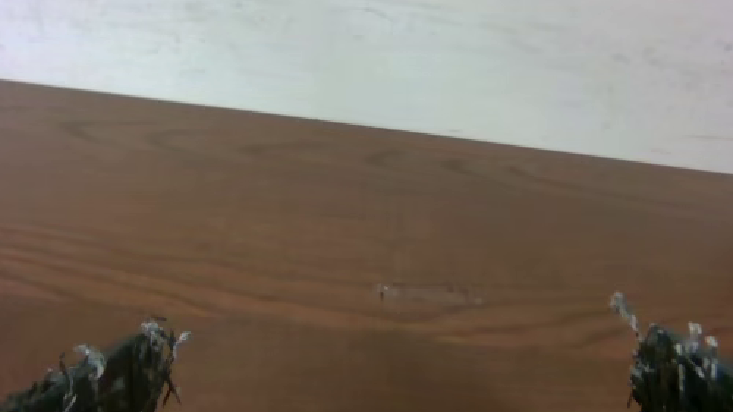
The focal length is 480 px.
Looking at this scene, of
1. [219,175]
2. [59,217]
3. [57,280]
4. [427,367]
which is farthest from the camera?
[219,175]

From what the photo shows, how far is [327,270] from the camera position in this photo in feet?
1.227

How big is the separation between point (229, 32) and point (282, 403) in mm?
447

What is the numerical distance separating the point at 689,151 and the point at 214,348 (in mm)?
633

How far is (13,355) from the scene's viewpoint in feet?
0.924

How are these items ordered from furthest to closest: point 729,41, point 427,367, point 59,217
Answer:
point 729,41, point 59,217, point 427,367

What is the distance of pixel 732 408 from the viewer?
2.58 inches

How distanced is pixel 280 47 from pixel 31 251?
0.342m

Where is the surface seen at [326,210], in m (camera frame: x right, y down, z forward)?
(-0.037, 0.004, 0.444)

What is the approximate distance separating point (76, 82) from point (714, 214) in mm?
785

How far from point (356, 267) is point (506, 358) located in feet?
0.430

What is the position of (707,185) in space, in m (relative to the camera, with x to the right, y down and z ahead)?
(0.441, -0.027, 0.591)

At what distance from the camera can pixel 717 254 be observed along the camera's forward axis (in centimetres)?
45.6

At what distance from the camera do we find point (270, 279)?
357mm

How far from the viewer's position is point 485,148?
603 millimetres

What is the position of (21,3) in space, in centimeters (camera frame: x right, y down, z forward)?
(-39.8, -23.4, 56.2)

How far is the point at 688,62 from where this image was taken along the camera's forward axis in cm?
55.4

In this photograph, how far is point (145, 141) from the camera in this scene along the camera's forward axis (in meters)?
0.518

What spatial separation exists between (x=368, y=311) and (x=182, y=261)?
146mm

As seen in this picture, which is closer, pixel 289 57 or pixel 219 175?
pixel 219 175

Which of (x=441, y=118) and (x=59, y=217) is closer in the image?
(x=59, y=217)

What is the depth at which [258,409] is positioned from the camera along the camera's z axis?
0.878 ft

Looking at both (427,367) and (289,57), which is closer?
(427,367)
